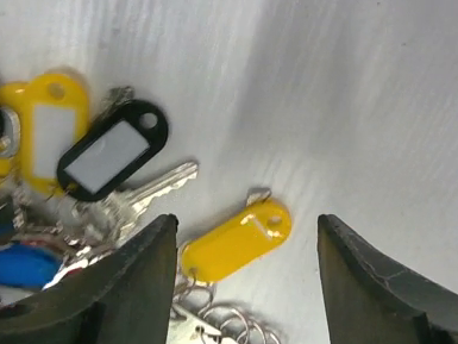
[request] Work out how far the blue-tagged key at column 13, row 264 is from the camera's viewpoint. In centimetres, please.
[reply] 18.6 cm.
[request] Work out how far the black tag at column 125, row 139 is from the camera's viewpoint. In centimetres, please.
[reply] 16.7 cm.
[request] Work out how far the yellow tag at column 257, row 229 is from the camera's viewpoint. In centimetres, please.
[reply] 18.1 cm.
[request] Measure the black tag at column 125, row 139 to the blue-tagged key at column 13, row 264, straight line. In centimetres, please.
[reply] Approximately 7.3 cm.
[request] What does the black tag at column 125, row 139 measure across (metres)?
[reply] It's about 0.022 m across.
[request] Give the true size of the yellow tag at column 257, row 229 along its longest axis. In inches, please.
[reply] It's 1.9 in long.
